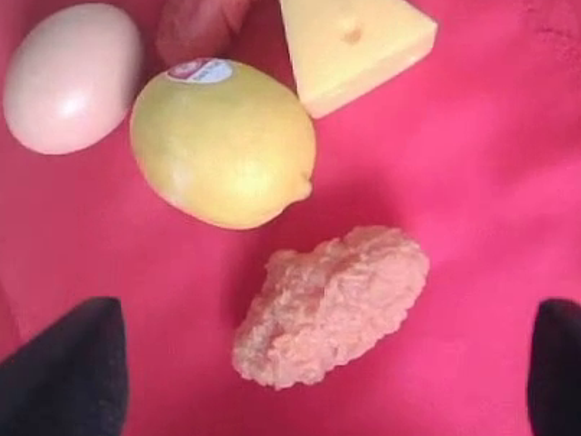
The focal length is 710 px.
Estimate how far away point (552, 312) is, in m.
0.110
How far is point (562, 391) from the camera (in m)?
0.106
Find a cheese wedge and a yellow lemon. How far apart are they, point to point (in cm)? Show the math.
Cheese wedge: at (355, 35), depth ≈ 22.8 cm
Yellow lemon: at (221, 136), depth ≈ 20.9 cm
Gap across the image ≈ 5.2 cm
Depth gap = 22.8 - 20.9 = 1.9 cm
Total distance = √(gap across the image² + depth gap²) = √(5.2² + 1.9²) = 5.5 cm
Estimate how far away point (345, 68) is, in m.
0.227
